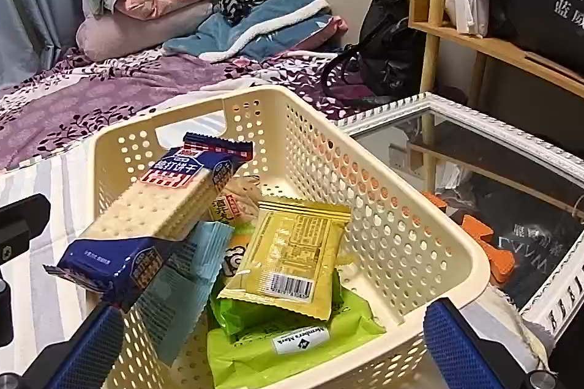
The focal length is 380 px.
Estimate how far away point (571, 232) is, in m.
0.31
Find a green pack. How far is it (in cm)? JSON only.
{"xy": [293, 343], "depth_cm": 16.1}
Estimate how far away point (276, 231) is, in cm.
20.2
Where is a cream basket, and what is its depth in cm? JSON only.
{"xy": [428, 221], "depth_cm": 20.3}
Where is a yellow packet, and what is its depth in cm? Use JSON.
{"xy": [293, 257], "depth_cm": 18.7}
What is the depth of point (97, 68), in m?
1.22
